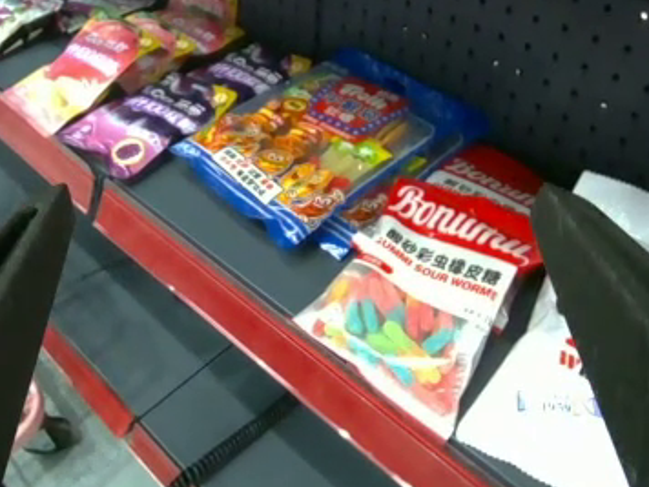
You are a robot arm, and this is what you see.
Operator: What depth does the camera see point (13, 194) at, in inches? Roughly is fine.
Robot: 42 in
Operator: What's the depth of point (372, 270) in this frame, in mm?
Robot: 426 mm
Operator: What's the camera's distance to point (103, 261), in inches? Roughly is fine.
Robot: 37 in
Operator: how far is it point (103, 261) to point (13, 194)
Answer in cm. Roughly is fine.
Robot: 29 cm
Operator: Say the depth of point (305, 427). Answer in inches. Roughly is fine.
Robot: 31 in
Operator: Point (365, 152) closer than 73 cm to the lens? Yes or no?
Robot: yes
